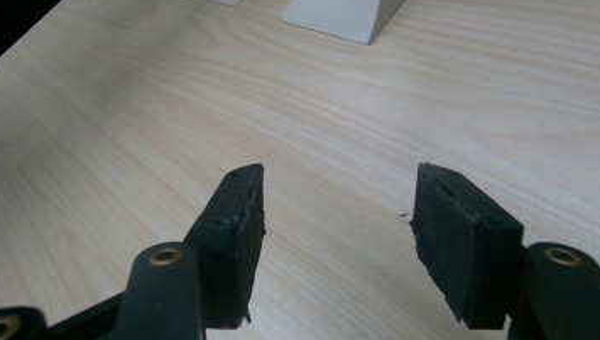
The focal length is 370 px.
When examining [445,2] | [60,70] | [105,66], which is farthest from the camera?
[60,70]

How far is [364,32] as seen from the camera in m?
0.235

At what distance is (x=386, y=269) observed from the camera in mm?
162

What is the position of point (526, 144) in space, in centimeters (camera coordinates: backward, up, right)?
(-16.5, 1.2, 10.4)

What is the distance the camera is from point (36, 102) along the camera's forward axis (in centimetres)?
34.7

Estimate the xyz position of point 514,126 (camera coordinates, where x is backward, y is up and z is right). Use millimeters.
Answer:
(-172, 21, 102)

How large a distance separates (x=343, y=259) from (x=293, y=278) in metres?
0.026

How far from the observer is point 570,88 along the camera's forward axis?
17.0cm

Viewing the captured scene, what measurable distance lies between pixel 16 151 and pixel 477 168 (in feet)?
1.180

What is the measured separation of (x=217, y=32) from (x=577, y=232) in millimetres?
269

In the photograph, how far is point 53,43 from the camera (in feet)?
1.299

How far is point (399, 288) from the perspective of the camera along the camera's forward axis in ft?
0.513

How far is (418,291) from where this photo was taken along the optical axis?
6.02 inches

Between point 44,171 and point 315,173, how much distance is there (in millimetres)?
226

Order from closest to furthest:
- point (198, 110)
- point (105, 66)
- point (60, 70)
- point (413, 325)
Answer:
point (413, 325) → point (198, 110) → point (105, 66) → point (60, 70)

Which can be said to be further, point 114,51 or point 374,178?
point 114,51

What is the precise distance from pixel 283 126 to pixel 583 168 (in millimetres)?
151

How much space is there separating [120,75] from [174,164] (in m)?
0.131

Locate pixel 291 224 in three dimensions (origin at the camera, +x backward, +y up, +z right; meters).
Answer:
(-0.189, -0.028, -0.004)

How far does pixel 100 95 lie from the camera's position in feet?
1.025

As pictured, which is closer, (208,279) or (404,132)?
(208,279)

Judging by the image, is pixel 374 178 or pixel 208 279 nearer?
pixel 208 279

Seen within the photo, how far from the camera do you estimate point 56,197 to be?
0.269 m
